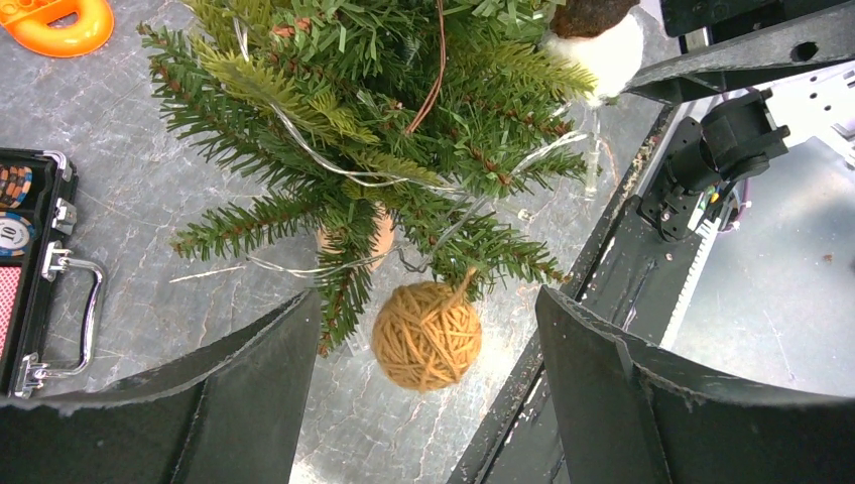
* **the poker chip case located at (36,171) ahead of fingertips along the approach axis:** 21.8 centimetres
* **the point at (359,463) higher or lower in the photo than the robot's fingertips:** lower
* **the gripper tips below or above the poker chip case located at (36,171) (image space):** below
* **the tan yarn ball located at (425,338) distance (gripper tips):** 5.1 centimetres
